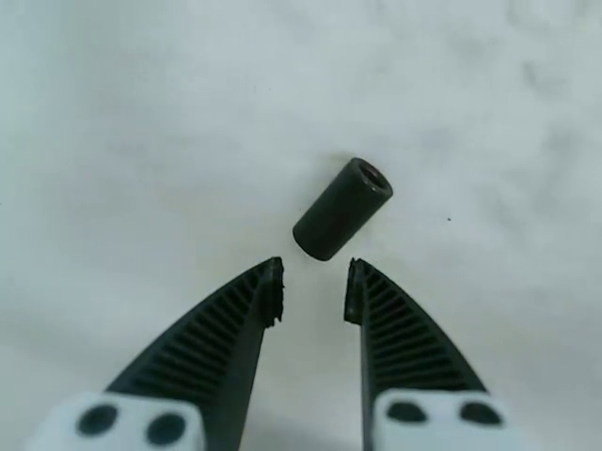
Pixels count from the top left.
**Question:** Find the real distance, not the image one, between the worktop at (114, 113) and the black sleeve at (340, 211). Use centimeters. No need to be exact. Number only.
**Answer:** 10

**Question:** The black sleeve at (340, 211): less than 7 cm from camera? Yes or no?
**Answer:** no

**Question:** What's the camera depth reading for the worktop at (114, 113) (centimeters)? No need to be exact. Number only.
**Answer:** 17

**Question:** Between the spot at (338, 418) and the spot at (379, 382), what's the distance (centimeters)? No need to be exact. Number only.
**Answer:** 12

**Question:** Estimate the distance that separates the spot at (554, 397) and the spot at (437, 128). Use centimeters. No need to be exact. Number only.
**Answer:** 11

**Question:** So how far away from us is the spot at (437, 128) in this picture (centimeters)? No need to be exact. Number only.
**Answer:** 14

